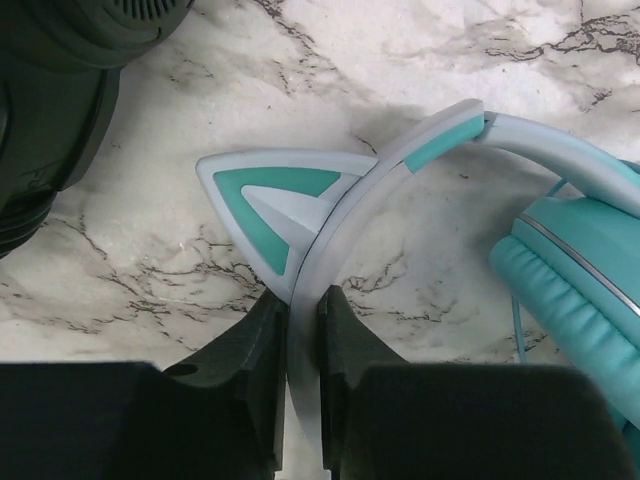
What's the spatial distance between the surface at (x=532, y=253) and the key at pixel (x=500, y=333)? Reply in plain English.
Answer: I'd need a view that shows the key, and this one doesn't.
Point to the cat ear.
Answer: (x=268, y=196)
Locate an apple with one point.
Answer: No apple in view, so I can't say.
Could you figure out which of the surface at (x=255, y=68) and the surface at (x=469, y=400) is farther away? Reply in plain English.
Answer: I think the surface at (x=255, y=68).
